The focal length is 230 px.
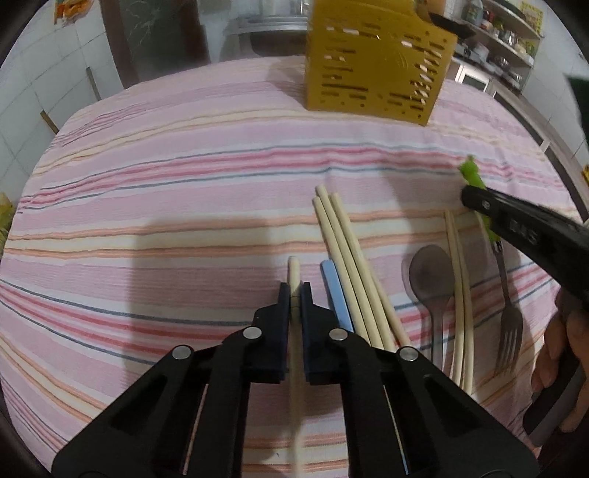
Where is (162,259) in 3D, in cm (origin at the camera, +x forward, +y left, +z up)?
(13.0, 8.6, -1.6)

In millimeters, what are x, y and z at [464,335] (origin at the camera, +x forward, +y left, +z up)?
(107, -112, -67)

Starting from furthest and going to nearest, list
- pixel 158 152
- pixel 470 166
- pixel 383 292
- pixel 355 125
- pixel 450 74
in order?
pixel 450 74 > pixel 355 125 > pixel 158 152 > pixel 470 166 > pixel 383 292

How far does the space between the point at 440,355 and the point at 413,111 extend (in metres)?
0.245

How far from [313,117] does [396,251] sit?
15.4cm

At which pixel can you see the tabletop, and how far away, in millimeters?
(184,184), 161 millimeters

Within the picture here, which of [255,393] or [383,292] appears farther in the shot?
[383,292]

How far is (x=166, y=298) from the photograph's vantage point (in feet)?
0.388

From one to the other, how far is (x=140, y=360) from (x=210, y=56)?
1.571 m

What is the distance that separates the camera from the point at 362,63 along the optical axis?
16.8 cm

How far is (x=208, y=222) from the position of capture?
0.475 feet

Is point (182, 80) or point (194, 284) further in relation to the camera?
point (182, 80)

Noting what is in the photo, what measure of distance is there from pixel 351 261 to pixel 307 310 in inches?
1.94

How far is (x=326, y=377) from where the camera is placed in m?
0.066

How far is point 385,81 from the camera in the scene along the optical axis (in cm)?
18.2

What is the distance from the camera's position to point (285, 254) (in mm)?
136

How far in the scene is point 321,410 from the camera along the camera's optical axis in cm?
9.2

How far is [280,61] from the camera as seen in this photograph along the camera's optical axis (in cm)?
29.0
